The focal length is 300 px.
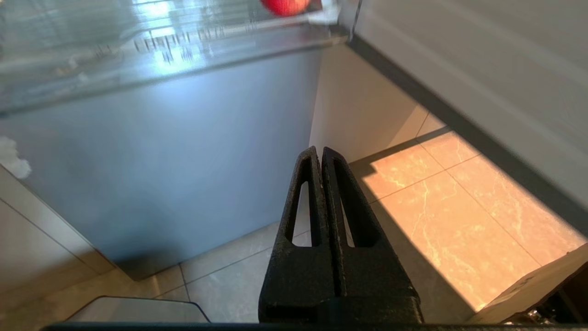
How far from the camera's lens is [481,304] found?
1.008 metres

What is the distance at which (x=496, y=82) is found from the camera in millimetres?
299

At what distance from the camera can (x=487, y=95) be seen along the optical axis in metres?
0.312

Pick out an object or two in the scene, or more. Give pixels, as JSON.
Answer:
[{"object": "red fruit", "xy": [284, 5]}]

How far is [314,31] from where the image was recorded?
1.972 feet

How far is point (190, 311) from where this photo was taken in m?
0.893
